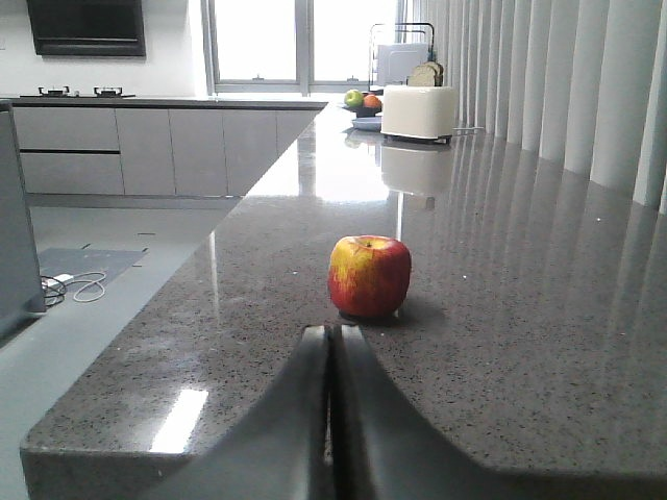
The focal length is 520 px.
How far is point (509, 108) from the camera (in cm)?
157.6
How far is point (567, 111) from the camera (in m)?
1.218
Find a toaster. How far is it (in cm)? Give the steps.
Pixel: (419, 111)
Edge pixels: (383, 110), (455, 114)
Apparent size = sqrt((455 - 383)**2 + (114 - 110)**2) = 72 px
Real size ~ 23.1 cm
Distance = focal length * real size / apparent size = 520 * 23.1 / 72 = 166.8 cm
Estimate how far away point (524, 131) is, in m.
1.422
